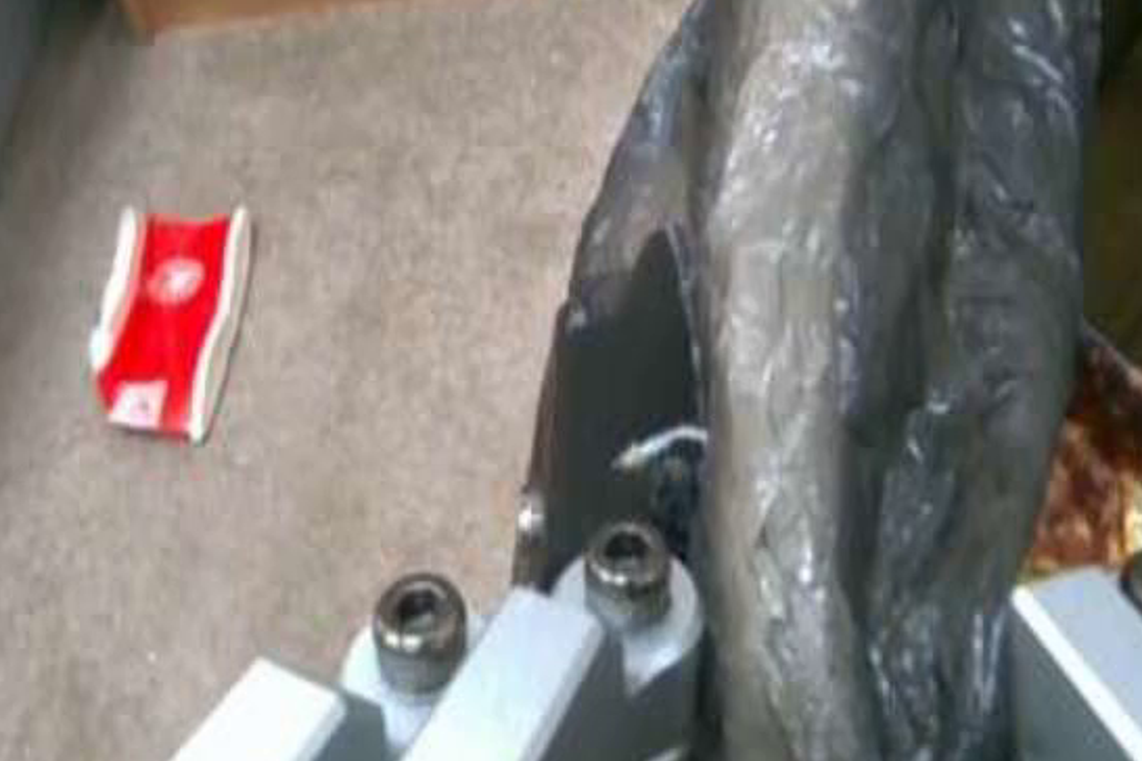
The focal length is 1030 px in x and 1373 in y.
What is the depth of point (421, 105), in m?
0.869
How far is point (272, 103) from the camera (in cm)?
89.6
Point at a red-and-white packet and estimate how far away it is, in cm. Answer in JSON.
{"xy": [174, 300], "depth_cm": 75.1}
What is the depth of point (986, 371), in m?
0.116
